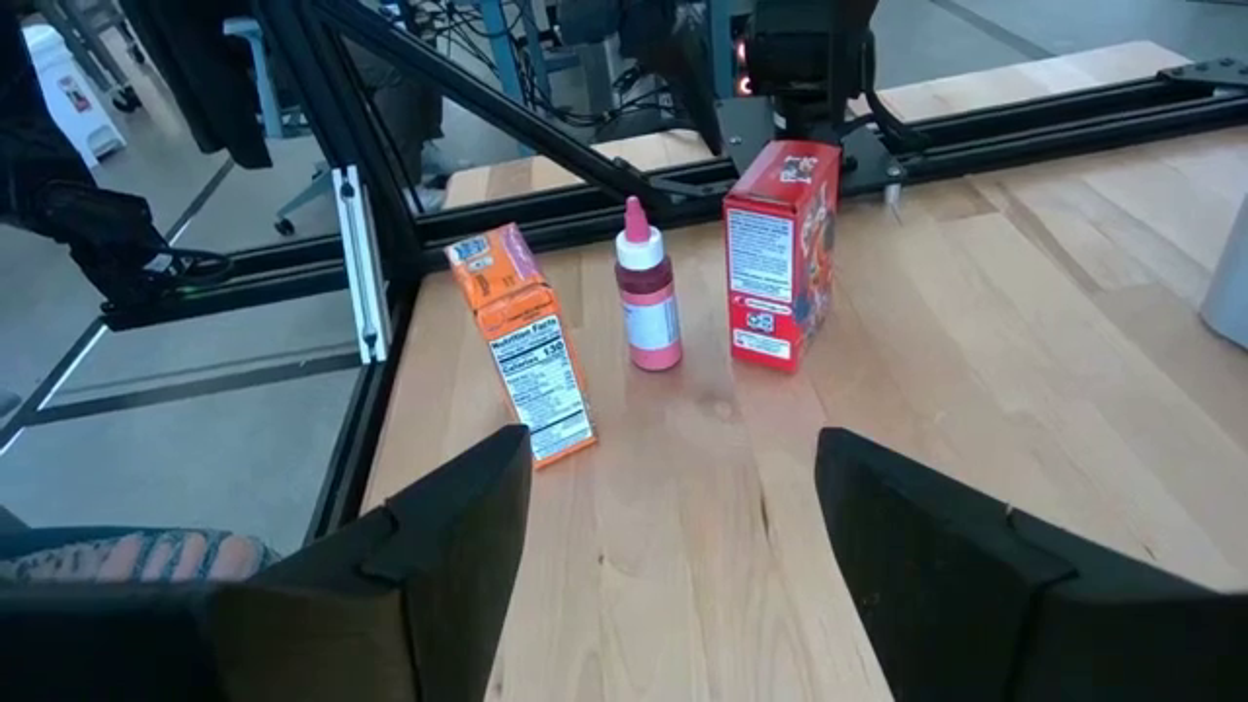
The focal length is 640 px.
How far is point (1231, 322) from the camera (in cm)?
35.5
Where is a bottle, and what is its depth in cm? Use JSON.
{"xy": [644, 264], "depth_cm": 36.9}
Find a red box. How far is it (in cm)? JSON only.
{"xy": [782, 197], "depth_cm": 32.8}
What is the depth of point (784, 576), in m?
0.307
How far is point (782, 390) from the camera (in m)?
0.393
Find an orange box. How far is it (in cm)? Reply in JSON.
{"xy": [509, 293], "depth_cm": 30.3}
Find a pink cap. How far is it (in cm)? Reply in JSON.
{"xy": [634, 215], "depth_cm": 35.9}
